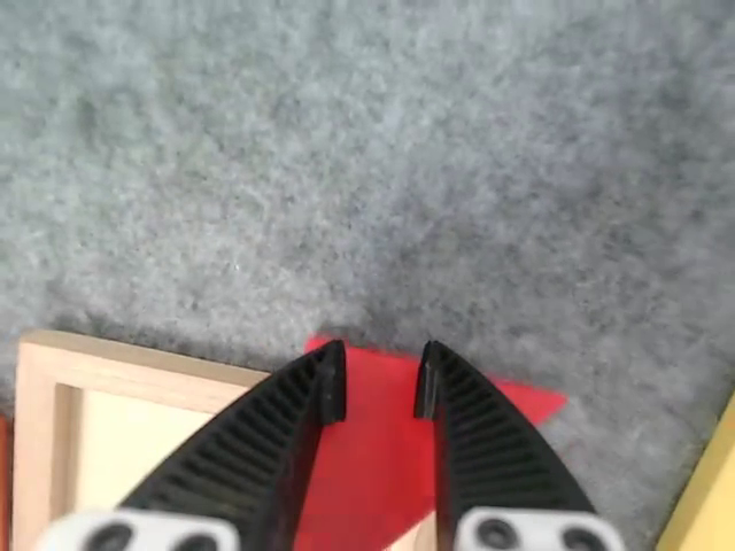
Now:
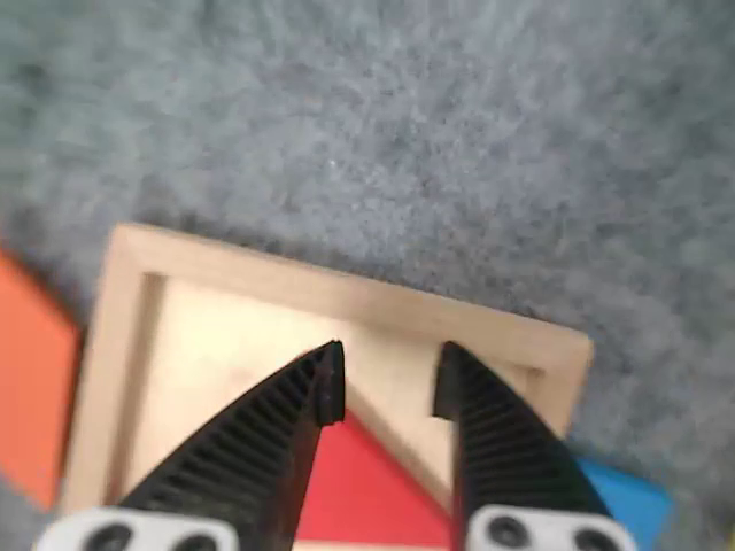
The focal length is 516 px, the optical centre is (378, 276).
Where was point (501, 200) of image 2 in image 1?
[411, 302]
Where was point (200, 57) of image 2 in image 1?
[88, 165]
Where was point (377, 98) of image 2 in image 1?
[277, 204]
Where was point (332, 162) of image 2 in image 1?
[236, 266]
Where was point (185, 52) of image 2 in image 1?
[72, 159]
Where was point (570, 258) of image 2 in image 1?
[481, 356]
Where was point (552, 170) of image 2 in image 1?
[463, 273]
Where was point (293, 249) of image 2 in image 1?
[203, 350]
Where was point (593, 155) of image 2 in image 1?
[505, 259]
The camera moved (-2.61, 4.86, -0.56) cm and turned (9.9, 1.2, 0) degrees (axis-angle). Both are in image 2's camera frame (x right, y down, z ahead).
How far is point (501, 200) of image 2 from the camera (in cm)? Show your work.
In image 1: (411, 302)
Lens distortion: small
With the camera's turn undone = (411, 302) rotated by (-9.9, -1.2, 0) degrees = (401, 393)
Disparity in y = 393 - 200 = 193 px
Pixels from centre = 393 - 276 = 117 px
Depth = (focal length · move down - pixels from centre · move ahead) / disparity = (516 · 4.86 - 117 · (-0.56)) / 193 = (2507.76 - (-65.52)) / 193 = 2573.28 / 193 = 13.3 cm
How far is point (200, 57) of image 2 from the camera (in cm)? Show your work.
In image 1: (88, 165)
Lens distortion: small
With the camera's turn undone = (88, 165) rotated by (-9.9, -1.2, 0) degrees = (80, 255)
Disparity in y = 255 - 57 = 198 px
Pixels from centre = 255 - 276 = -21 px
Depth = (focal length · move down - pixels from centre · move ahead) / disparity = (516 · 4.86 - (-21) · (-0.56)) / 198 = (2507.76 - 11.76) / 198 = 2496 / 198 = 12.6 cm
